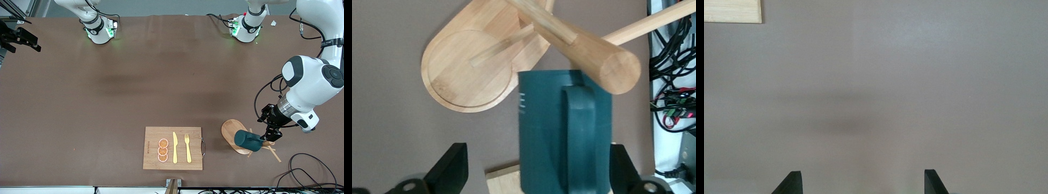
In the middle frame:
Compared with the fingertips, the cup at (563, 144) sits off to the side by 1.6 centimeters right.
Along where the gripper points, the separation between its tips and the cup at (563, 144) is 2.3 centimeters.
